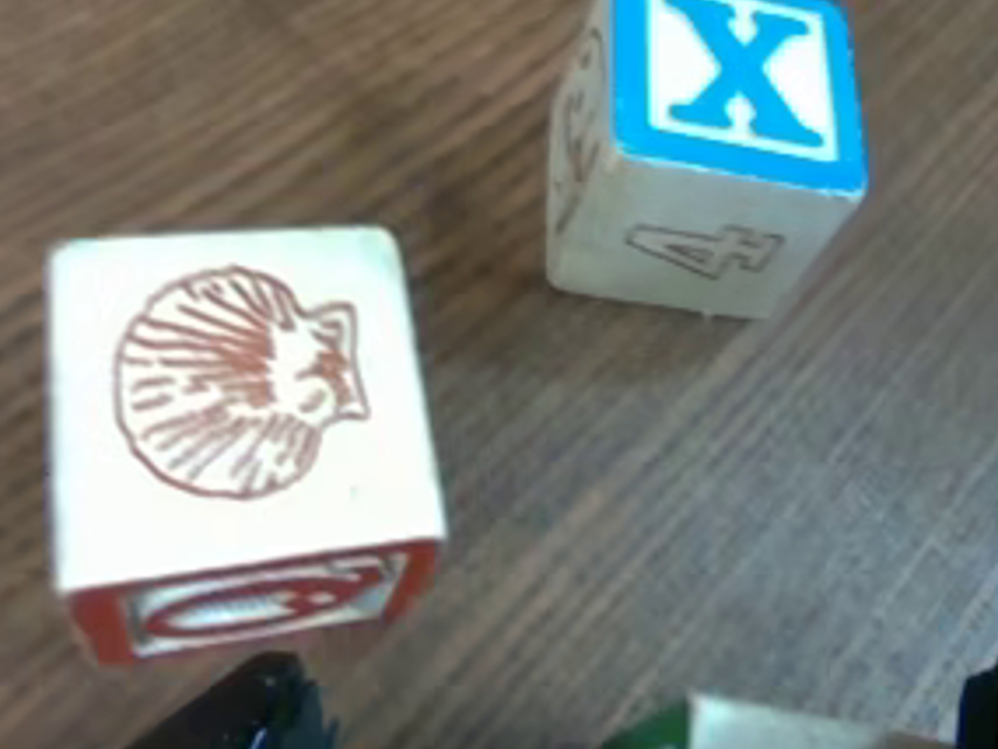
To shift a digital zoom from framing the blue-marked cube at (709, 166) to framing the red-brown shell drawing at (232, 362), which horizontal direction must the view pan in the image, left or right?
A. left B. right
Answer:
A
Quick one: tapping the blue-marked cube at (709, 166) to move it nearer the red-brown shell drawing at (232, 362). left or right side, as seen in the image?
A. right B. left
Answer:
A
Which side of the photo, bottom or top, should a crop start from so that the blue-marked cube at (709, 166) disappears before the red-brown shell drawing at (232, 362)?
A. bottom B. top
Answer:
B
